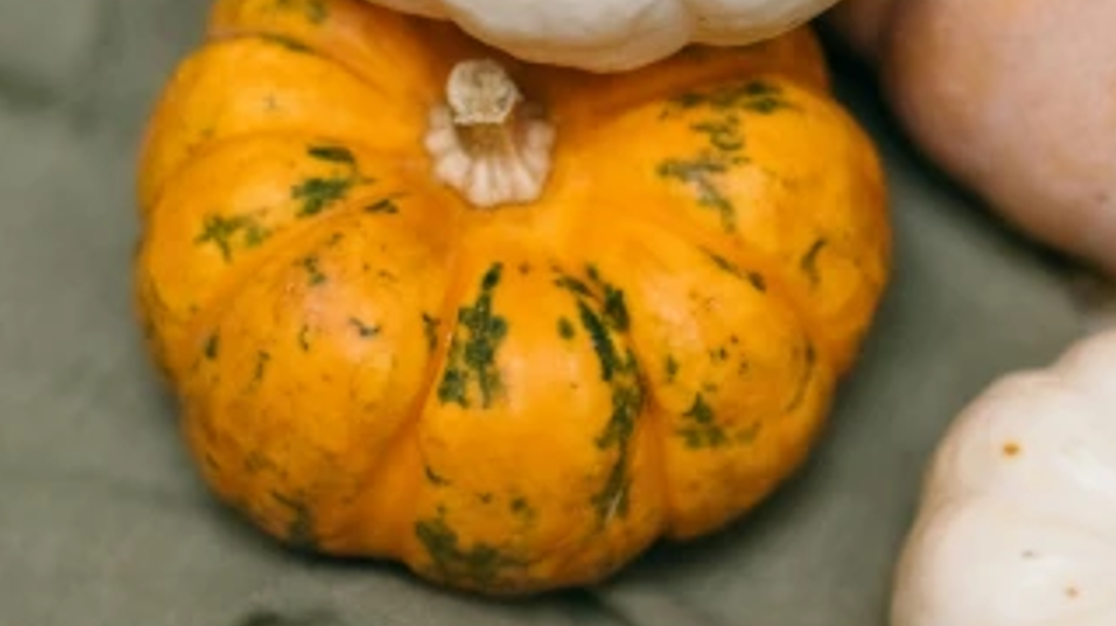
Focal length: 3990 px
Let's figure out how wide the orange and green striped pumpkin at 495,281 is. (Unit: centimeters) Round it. approximately 11 cm
